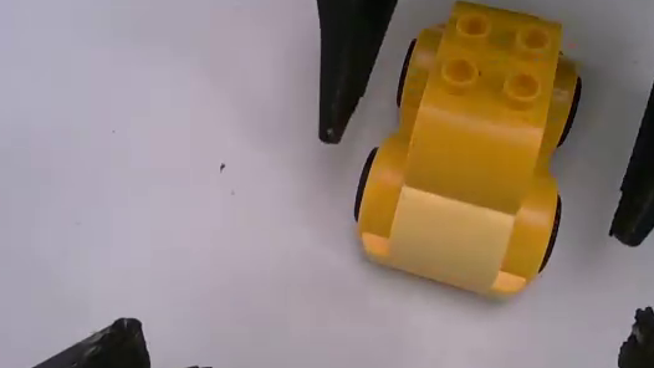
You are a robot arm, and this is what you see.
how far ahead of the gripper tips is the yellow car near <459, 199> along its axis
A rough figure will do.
0.05 meters

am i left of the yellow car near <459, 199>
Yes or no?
yes

